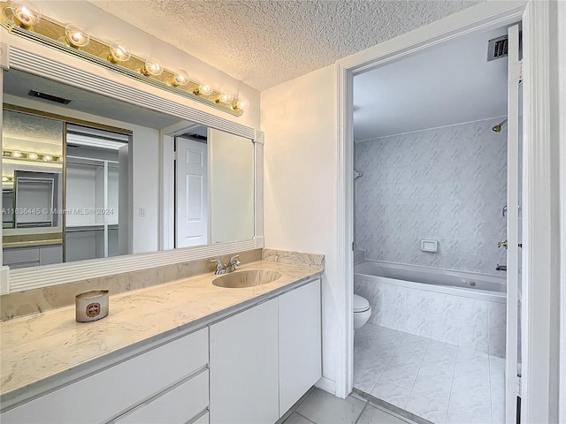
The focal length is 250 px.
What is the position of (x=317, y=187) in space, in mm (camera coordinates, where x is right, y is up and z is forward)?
(254, 177, 1810)

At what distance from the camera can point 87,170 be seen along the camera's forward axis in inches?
48.1

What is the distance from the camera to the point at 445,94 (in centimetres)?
234

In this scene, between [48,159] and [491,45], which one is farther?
[491,45]

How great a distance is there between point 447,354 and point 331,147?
2139mm

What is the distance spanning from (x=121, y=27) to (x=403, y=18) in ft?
4.92

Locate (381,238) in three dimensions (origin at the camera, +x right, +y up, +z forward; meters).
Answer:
(1.50, -0.40, 3.79)

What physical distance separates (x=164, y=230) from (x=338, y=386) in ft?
5.11

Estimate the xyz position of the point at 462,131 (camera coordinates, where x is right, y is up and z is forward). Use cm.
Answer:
(225, 102, 313)

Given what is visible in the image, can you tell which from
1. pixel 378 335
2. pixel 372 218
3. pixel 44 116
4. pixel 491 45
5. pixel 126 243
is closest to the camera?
pixel 44 116

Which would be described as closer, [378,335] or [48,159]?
[48,159]

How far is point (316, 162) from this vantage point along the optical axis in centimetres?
181

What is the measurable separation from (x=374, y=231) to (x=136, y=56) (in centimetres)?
353

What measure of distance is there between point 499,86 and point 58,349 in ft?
10.9

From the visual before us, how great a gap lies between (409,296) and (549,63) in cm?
223

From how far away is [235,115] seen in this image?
75.5 inches

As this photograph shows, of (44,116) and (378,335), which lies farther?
(378,335)

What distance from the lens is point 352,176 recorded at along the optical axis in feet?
5.86

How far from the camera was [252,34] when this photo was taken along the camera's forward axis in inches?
56.5

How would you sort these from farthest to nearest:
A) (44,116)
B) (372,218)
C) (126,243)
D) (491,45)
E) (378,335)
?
1. (372,218)
2. (378,335)
3. (491,45)
4. (126,243)
5. (44,116)

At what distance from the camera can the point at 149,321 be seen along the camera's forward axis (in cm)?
96

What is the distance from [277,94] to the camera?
202 cm

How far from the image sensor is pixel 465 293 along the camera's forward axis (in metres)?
2.41
